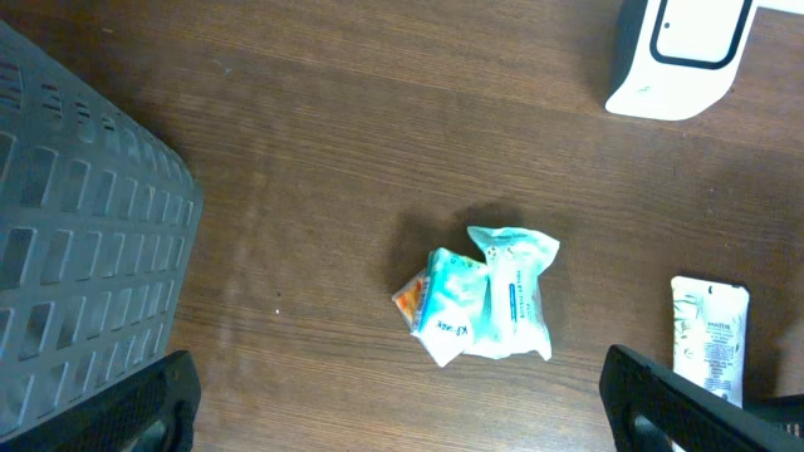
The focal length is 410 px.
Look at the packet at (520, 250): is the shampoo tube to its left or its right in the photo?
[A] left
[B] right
[B] right
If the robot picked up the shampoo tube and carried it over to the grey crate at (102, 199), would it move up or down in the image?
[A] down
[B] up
[B] up
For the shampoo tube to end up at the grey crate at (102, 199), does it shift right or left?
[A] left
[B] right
[A] left
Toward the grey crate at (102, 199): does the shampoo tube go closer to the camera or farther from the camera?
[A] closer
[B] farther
[A] closer
